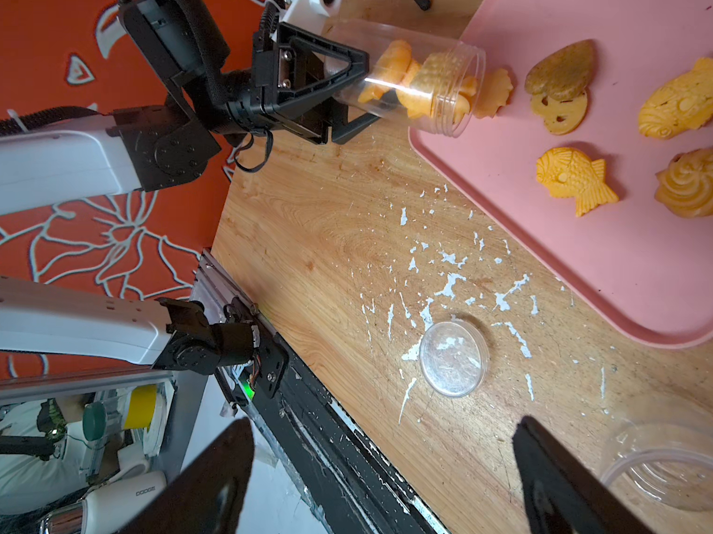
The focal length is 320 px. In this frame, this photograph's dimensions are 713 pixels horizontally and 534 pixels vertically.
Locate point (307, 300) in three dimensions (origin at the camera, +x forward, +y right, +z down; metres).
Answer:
(0.471, -0.069, 0.044)

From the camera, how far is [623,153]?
0.215 metres

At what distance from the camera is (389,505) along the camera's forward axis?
1.109 ft

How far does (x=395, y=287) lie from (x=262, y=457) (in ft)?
1.117

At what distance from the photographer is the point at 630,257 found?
0.208 meters

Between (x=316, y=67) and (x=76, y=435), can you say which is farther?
(x=76, y=435)

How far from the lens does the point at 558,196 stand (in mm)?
237

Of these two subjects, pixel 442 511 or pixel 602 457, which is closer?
pixel 602 457

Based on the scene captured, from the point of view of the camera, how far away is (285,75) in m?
0.269

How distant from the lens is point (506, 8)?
291 millimetres

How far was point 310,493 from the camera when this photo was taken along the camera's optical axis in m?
0.421

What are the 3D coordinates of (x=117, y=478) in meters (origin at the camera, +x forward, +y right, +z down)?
(0.743, -0.507, 0.422)

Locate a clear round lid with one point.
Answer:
[453, 357]

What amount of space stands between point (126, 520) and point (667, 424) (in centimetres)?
90.7

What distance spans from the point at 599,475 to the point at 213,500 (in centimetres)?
25.8

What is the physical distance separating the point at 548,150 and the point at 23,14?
28.71 inches

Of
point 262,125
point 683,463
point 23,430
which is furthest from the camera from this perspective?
point 23,430

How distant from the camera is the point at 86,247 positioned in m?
0.641
